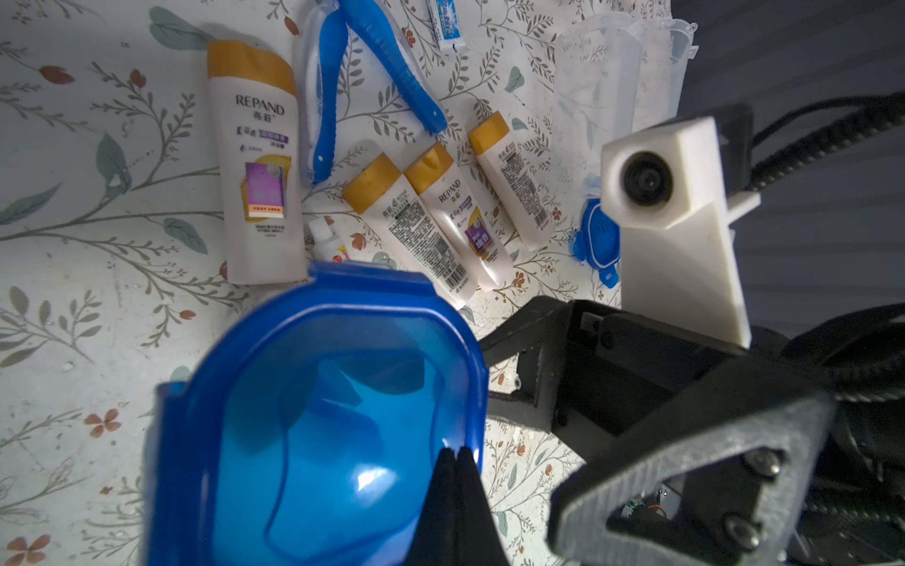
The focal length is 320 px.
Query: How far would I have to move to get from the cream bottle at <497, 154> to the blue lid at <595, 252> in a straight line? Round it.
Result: Around 19 cm.
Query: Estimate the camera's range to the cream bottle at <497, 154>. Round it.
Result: The camera is 27 cm from the cream bottle at <497, 154>.
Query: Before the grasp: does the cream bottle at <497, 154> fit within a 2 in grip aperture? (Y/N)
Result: Y
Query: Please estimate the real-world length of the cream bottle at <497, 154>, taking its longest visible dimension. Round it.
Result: around 12 cm
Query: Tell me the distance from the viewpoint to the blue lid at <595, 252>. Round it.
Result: The blue lid at <595, 252> sits about 39 cm away.
